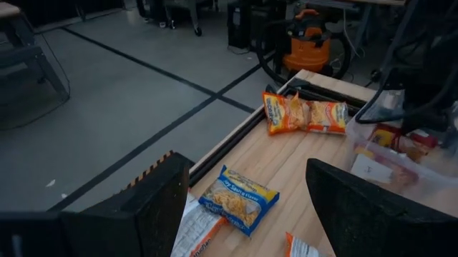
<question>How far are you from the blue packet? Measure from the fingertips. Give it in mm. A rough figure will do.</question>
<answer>353</answer>
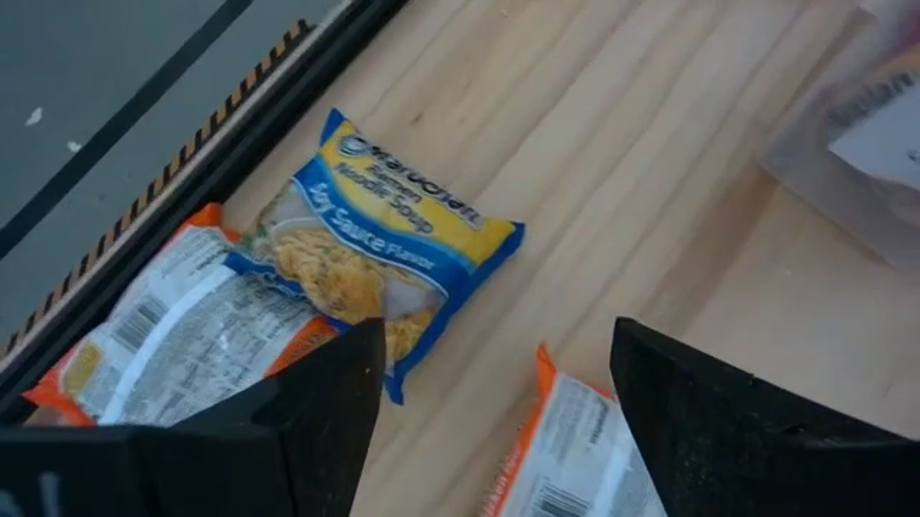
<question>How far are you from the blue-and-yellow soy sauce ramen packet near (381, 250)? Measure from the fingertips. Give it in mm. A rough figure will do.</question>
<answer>140</answer>
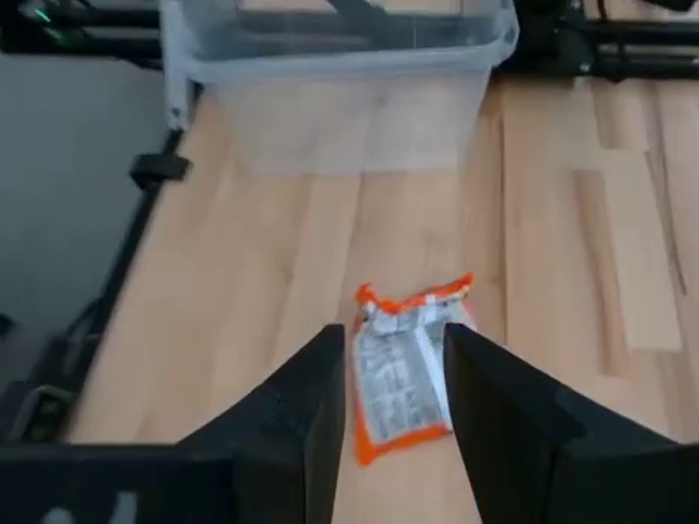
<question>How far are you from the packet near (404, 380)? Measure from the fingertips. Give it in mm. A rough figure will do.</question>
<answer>248</answer>
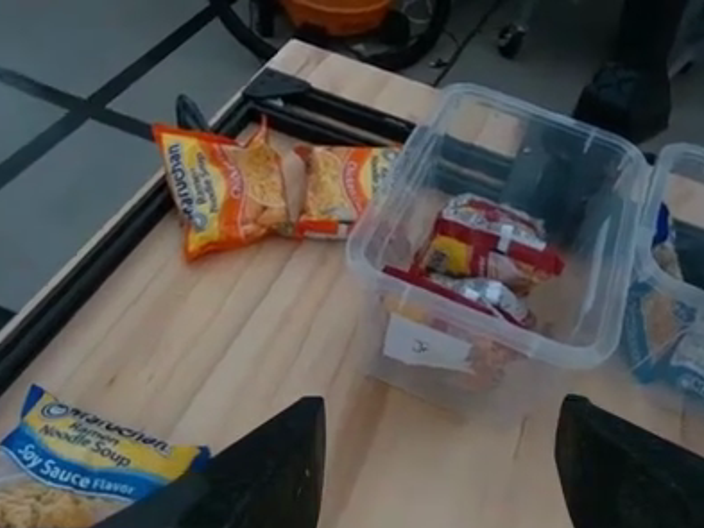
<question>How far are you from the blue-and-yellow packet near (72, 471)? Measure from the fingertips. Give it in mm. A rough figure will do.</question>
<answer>349</answer>
